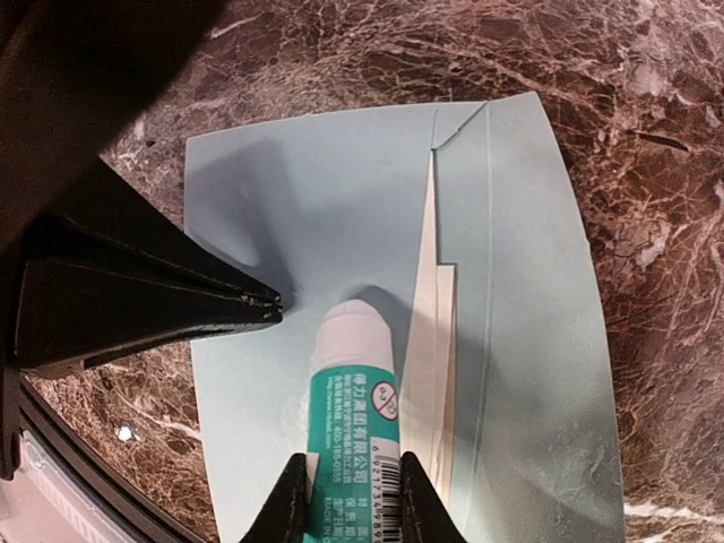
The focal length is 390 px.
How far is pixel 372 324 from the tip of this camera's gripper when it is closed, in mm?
40

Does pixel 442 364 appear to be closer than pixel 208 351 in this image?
Yes

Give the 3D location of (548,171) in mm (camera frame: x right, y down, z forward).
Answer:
(55, -28, 96)

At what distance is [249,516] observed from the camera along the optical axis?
0.473 ft

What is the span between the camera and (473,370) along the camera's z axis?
10.8cm

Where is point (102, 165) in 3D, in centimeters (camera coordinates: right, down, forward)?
(-5.5, -2.4, 7.2)

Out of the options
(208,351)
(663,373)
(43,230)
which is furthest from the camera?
(208,351)

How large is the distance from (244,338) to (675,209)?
0.483 feet

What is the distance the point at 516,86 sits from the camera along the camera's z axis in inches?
3.80

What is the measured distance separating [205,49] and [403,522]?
0.170 meters

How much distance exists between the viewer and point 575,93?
3.58 inches

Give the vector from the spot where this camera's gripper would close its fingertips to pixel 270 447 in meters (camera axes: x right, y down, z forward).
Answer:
(-0.031, 0.015, 0.042)

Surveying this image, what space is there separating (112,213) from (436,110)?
0.090 metres

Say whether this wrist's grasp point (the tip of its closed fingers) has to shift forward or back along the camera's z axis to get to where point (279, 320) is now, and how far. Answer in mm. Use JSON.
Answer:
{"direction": "forward", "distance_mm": 24}

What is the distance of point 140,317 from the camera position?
7.5 cm

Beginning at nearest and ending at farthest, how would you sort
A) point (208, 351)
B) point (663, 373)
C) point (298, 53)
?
point (663, 373)
point (298, 53)
point (208, 351)

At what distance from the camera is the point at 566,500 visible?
0.100 metres

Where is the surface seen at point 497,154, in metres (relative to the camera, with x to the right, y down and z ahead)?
(0.041, -0.033, 0.101)

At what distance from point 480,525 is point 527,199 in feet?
0.359

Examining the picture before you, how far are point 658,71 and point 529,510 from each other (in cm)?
14.6

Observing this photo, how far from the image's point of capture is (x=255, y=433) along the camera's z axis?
13.8 centimetres

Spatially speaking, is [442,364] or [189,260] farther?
[442,364]

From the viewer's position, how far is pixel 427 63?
0.344 feet

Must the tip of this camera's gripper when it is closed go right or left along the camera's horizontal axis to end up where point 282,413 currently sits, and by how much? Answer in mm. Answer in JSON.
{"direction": "left", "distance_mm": 25}

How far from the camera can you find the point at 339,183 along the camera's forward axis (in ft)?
0.384

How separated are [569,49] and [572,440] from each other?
0.119 meters

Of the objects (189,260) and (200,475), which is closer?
(189,260)
